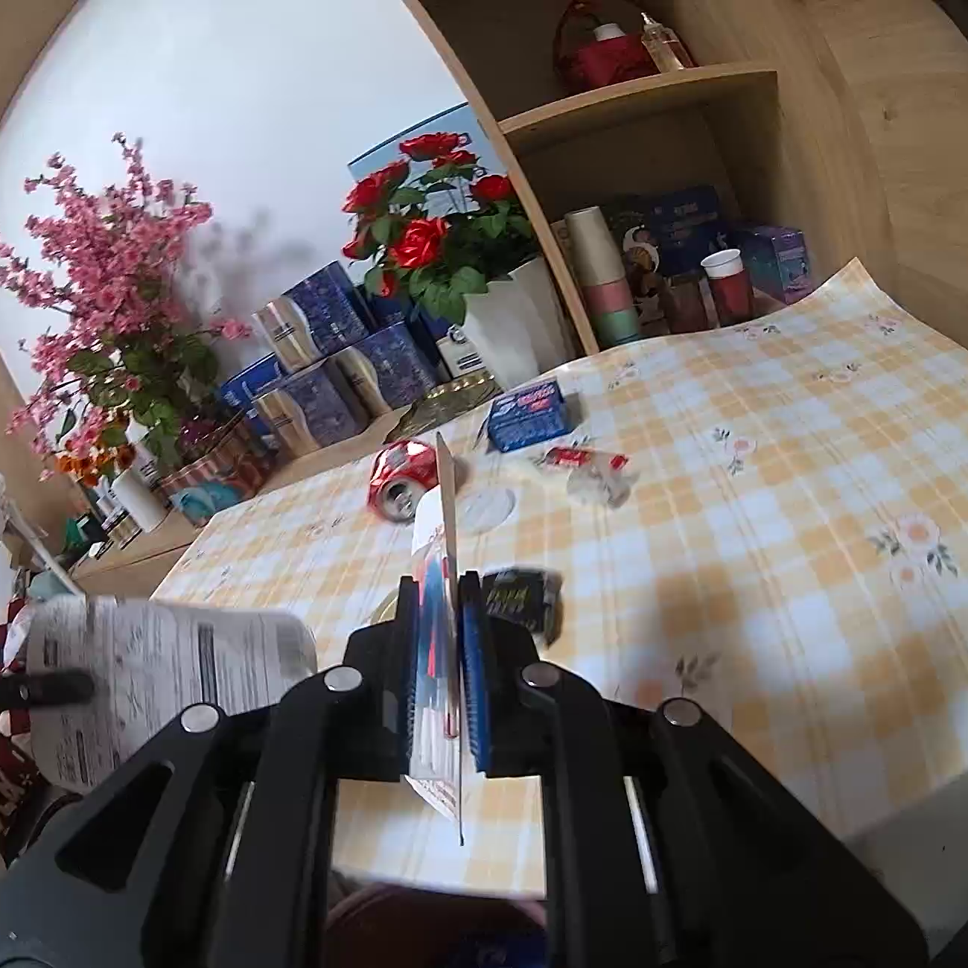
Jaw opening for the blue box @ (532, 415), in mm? Close to 89 millimeters.
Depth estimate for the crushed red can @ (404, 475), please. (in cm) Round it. 46 centimeters or so.
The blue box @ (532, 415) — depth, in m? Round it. 0.47 meters from the camera.
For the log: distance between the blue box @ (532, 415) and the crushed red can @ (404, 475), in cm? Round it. About 15 centimeters, straight-line.
